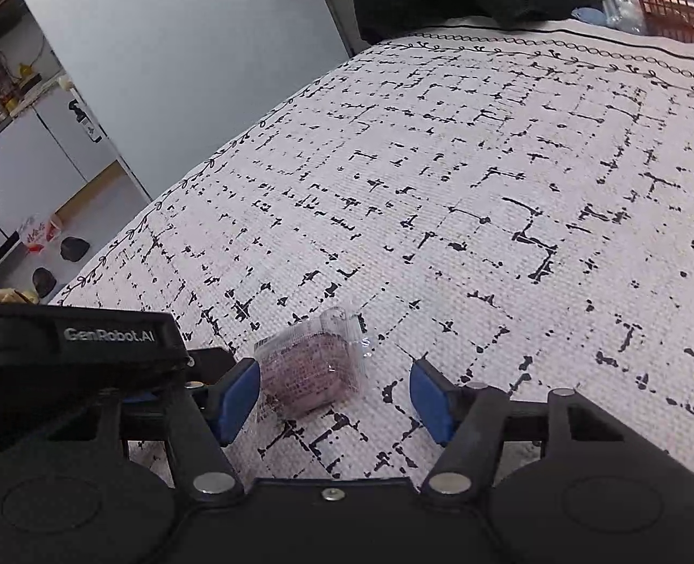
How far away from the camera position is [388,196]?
0.246 meters

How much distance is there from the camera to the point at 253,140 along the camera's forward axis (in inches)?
15.23

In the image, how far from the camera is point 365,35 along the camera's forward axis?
0.470m

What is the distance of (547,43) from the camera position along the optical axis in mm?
297

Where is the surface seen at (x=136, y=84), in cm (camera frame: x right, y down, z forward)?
(-66.2, -62.2, 103.0)

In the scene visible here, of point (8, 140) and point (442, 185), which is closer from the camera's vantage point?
point (442, 185)

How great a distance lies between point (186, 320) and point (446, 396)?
0.655 feet

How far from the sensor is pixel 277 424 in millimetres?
171

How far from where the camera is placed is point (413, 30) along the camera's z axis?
1.396ft

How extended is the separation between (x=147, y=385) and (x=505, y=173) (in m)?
0.210

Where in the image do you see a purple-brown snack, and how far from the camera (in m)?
(309, 371), 0.162 m

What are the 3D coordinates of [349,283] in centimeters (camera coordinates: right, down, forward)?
(0.1, 0.1, 21.2)

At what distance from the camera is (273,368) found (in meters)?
0.168

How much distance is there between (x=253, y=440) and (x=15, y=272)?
267.4 cm

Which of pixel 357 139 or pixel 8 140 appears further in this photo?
pixel 8 140

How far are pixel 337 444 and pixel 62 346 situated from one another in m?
0.110

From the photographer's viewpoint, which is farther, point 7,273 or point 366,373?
point 7,273

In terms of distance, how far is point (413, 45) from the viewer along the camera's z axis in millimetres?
399
